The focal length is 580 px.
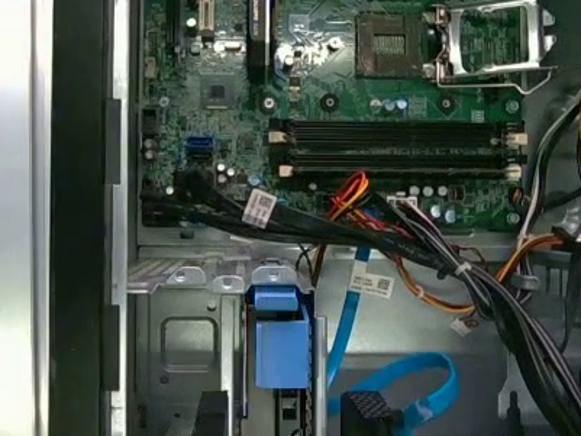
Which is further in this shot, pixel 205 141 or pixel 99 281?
pixel 205 141

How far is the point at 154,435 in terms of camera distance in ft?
1.23

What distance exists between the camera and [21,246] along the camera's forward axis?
0.37 m

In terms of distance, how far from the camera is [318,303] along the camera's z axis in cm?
38.5

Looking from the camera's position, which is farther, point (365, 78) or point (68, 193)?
point (365, 78)

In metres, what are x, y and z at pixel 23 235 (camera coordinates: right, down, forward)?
(-0.177, 0.012, 0.371)

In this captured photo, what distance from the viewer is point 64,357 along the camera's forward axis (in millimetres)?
203

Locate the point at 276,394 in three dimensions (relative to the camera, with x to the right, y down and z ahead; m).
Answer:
(-0.006, 0.071, 0.233)

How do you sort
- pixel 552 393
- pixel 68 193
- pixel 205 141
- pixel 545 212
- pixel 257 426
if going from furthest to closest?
pixel 545 212
pixel 205 141
pixel 552 393
pixel 257 426
pixel 68 193

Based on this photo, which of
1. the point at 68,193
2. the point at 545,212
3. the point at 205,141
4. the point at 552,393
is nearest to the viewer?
the point at 68,193

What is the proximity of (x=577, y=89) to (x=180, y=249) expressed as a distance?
11.05 inches

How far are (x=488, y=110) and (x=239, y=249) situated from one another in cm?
18.4

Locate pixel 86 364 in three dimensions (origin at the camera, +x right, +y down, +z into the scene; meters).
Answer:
(-0.074, 0.053, 0.204)

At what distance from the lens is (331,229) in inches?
11.66

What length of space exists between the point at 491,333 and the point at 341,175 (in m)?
0.15

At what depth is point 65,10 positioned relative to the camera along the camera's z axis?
0.20 metres

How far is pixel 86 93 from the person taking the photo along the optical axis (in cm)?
20.2

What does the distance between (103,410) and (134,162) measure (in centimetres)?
18.0

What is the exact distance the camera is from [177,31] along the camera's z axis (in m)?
0.35

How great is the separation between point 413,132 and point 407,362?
15.6 centimetres

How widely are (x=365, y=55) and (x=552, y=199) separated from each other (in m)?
0.16

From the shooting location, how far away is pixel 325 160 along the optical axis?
359 millimetres

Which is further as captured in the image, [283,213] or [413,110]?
[413,110]
